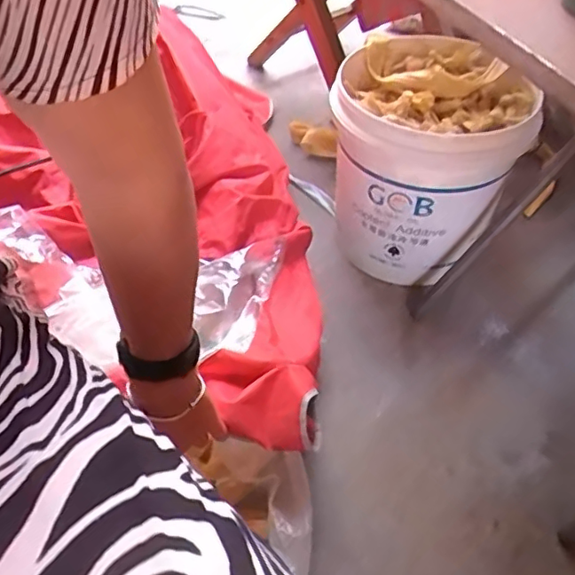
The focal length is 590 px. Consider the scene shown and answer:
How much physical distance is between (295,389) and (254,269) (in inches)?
9.66

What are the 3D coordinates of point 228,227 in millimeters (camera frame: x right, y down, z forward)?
(-82, -83, 813)

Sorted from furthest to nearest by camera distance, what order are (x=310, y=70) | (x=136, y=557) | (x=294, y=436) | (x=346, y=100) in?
1. (x=310, y=70)
2. (x=346, y=100)
3. (x=294, y=436)
4. (x=136, y=557)

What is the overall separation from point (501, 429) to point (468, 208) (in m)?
0.293

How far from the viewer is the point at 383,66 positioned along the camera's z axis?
3.087 feet

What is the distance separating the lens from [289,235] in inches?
33.96

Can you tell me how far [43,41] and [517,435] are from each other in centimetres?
68.1

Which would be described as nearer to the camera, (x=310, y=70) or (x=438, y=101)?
(x=438, y=101)

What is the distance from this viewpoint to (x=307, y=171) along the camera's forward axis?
121.3 cm

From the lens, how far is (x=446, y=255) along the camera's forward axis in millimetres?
882

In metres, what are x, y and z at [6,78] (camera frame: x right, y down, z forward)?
(-0.121, -0.090, 0.253)

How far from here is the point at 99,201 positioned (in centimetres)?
36.0

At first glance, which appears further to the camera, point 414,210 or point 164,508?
point 414,210

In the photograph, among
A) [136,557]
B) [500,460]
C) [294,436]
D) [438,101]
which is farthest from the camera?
[438,101]

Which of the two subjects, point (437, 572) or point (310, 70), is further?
point (310, 70)

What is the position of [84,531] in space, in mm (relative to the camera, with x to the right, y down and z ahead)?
(-63, 75, 181)

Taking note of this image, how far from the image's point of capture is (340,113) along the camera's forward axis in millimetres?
794

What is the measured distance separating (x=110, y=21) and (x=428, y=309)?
28.09 inches

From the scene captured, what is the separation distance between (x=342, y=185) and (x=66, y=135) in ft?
2.065

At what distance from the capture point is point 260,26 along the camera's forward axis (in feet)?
5.259

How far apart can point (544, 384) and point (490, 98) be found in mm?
453

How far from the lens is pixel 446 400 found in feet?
2.530

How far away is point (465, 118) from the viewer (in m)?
0.853
